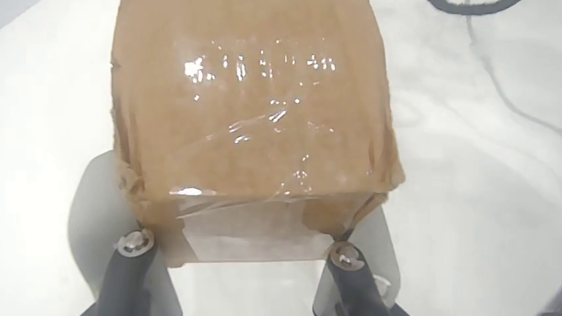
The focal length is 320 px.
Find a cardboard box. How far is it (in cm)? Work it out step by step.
Position in the image: (256, 145)
Edge pixels: (114, 119), (388, 105)
Apparent size = sqrt((388 - 114)**2 + (119 - 105)**2) = 274 px
Real size ~ 7.4 cm
Depth = focal length * real size / apparent size = 320 * 7.4 / 274 = 8.6 cm
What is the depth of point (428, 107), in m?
0.268
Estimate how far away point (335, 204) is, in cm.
8.4
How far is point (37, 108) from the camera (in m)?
0.347
